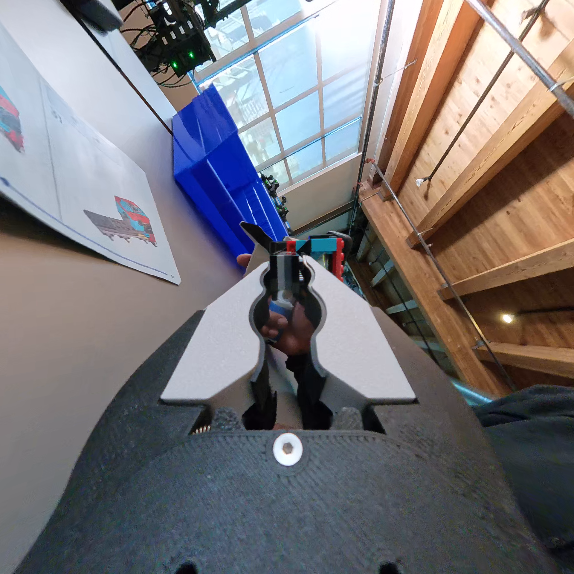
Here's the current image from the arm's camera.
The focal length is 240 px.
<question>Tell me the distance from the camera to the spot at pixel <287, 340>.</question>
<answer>Roughly 35.8 cm.</answer>
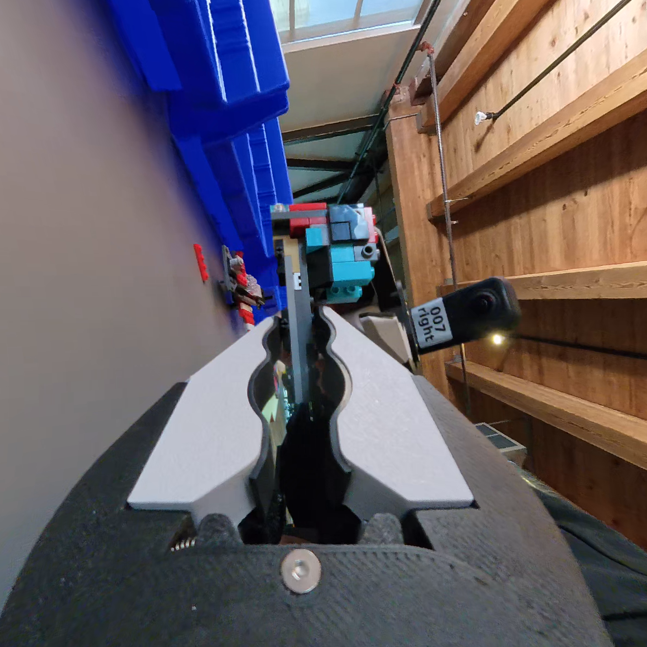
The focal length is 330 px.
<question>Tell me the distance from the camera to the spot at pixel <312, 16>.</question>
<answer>Roughly 357.2 cm.</answer>
